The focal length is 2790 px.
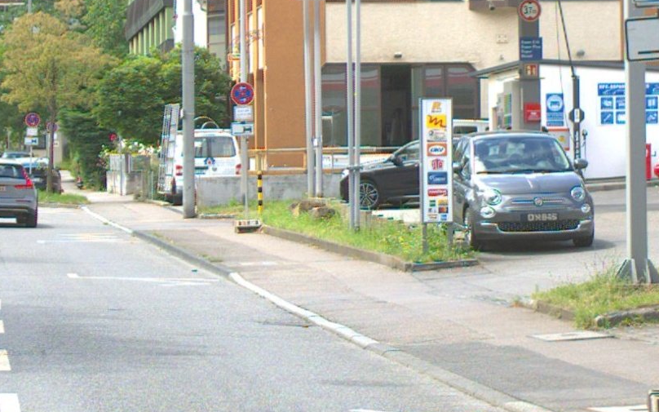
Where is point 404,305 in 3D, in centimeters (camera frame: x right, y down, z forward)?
(75, 100, 2830)

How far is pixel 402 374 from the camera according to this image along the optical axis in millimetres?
20427

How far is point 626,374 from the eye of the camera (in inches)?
763

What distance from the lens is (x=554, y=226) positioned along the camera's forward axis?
35.8 meters

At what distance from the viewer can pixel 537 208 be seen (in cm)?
3555

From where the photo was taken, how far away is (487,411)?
687 inches

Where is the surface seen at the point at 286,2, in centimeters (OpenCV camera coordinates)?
(-113, -534, 7406)

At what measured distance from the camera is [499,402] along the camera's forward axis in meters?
18.1

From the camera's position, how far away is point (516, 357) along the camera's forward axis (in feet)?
71.1

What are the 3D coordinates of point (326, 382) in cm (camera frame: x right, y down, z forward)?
(-2, 122, 1949)

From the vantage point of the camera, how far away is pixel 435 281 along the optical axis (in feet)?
108

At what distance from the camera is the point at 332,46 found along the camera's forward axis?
6256 cm
